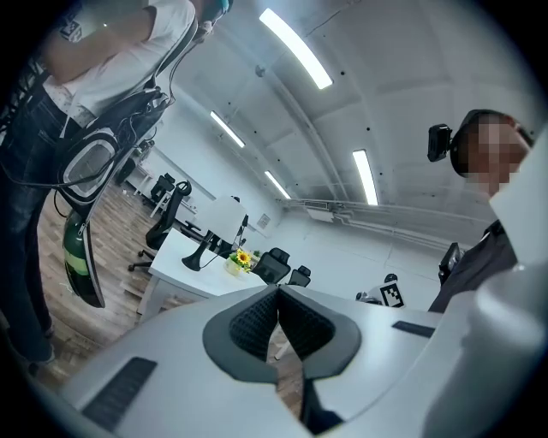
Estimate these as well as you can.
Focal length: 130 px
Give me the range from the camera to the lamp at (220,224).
I'd say 0.50 m.
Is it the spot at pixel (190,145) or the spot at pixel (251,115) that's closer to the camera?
The spot at pixel (251,115), I think.
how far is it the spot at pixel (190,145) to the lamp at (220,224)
It's about 4.50 m.
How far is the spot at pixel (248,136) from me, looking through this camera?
It's roughly 3.29 m from the lens.
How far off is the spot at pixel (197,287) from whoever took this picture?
Maybe 0.40 m.
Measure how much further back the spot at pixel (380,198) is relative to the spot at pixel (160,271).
2.46 m more distance.
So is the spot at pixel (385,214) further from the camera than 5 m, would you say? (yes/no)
No.
